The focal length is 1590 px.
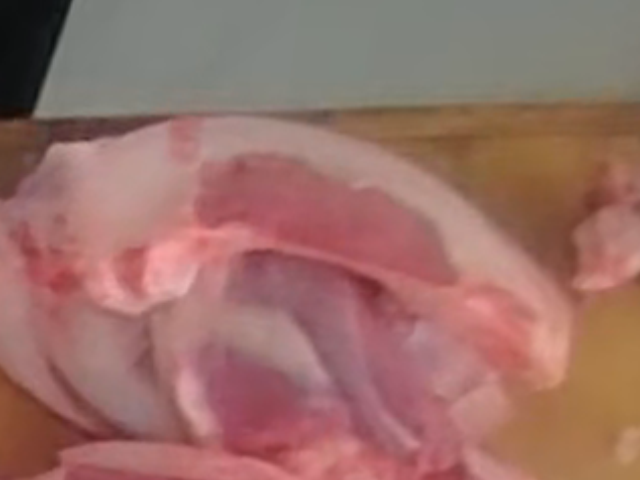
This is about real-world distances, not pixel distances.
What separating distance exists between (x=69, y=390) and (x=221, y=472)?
0.180ft

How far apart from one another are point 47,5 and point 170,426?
0.759 ft

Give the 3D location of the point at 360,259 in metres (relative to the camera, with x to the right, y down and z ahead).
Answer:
(0.011, 0.006, 0.461)

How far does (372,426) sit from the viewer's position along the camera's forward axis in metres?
0.454

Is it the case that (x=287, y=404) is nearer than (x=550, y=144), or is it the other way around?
(x=287, y=404)

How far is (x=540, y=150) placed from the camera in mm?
520

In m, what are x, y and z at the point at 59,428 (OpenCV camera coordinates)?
(-0.077, 0.056, 0.464)

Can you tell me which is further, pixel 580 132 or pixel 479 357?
pixel 580 132

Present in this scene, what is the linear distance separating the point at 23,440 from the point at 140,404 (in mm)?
36

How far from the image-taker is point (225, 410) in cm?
45.6

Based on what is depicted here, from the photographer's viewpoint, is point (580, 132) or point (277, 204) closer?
point (277, 204)

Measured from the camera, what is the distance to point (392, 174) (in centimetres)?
49.4

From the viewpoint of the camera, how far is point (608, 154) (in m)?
0.515

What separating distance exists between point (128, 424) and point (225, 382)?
0.033 meters

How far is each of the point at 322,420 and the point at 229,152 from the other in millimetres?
87

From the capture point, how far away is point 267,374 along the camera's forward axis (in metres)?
0.455

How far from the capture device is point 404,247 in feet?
1.530

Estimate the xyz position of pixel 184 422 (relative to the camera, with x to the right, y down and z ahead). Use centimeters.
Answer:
(-3.9, 5.3, 45.6)

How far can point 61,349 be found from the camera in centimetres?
47.0

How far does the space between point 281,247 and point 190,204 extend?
0.029m

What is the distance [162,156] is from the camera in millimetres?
478
